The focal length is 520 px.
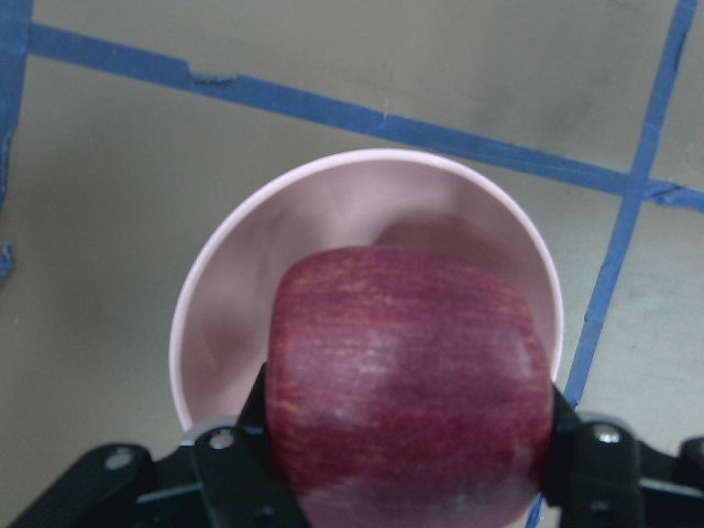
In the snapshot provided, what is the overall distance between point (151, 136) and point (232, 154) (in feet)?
0.092

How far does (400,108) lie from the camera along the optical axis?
196mm

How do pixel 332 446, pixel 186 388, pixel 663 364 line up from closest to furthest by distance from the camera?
pixel 332 446
pixel 186 388
pixel 663 364

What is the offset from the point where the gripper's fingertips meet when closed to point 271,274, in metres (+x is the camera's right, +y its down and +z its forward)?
(-0.044, -0.034, 0.029)

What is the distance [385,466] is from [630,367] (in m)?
0.179

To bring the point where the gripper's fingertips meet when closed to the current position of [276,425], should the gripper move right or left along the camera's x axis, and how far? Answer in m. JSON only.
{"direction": "left", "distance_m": 0.030}

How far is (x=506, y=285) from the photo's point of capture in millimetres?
142

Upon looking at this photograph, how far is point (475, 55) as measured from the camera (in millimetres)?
198

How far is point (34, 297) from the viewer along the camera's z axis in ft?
0.595

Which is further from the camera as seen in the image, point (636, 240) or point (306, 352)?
point (636, 240)

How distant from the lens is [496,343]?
0.411 ft

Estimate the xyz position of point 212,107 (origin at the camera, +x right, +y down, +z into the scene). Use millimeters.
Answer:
(-52, -55, 182)

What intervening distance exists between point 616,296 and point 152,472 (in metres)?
0.206

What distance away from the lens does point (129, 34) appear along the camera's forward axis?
17.2 cm

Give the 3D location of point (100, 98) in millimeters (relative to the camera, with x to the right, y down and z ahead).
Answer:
(-88, -55, 174)

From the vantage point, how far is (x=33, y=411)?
0.621 ft

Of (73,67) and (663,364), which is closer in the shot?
(73,67)

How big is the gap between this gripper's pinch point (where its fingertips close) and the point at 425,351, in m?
0.042

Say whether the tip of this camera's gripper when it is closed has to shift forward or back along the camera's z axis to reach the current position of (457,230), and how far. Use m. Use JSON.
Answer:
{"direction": "forward", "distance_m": 0.039}

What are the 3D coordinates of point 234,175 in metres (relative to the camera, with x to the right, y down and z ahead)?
(-0.046, -0.032, 0.188)

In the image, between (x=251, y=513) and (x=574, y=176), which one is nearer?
(x=251, y=513)

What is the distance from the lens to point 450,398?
0.386 feet

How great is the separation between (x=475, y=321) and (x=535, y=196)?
0.106 meters

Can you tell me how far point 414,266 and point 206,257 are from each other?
5.9 cm

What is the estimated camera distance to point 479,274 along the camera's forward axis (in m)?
0.140

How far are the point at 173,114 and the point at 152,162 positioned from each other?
0.059 feet

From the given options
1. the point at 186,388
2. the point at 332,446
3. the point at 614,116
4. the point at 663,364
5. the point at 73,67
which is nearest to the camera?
the point at 332,446
